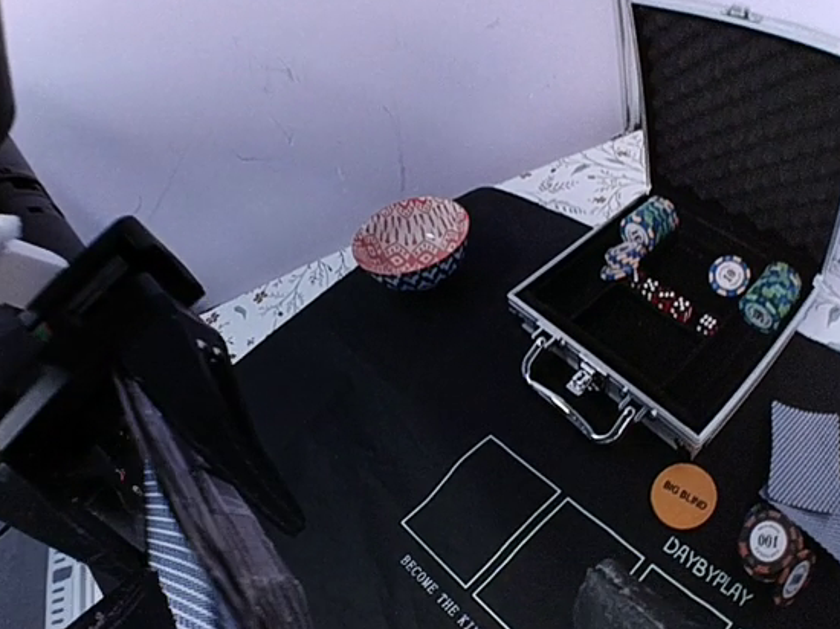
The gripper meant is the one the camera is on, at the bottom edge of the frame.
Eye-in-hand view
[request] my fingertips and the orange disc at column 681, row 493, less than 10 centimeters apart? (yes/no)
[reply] No.
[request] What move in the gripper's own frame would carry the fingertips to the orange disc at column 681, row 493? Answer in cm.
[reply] 21.3 to the right; 13.8 down; 16.2 forward
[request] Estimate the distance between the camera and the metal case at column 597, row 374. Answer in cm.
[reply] 35.8
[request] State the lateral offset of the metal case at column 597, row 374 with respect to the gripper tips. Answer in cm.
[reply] 17.0 to the right
